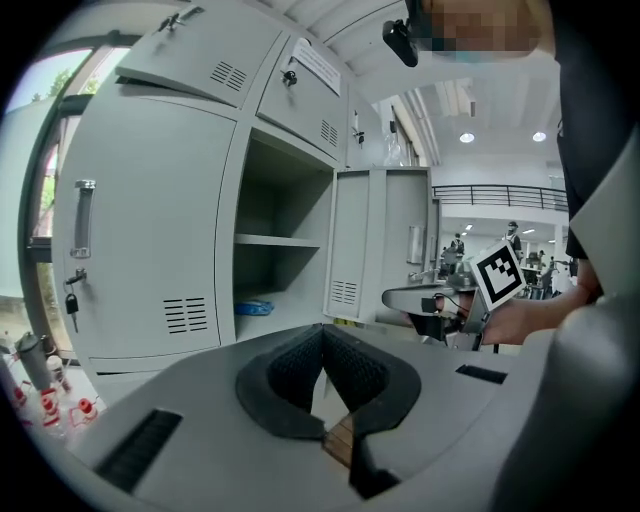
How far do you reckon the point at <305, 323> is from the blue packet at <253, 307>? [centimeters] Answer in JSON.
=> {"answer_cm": 14.6}
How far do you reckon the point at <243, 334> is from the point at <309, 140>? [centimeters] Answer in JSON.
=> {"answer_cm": 47.8}
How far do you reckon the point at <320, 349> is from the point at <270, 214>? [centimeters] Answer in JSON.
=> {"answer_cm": 70.4}
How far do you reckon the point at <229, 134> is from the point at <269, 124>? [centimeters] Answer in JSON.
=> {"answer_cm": 9.3}
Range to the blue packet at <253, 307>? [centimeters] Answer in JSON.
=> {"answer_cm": 37.3}
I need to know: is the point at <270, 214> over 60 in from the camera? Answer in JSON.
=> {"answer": false}
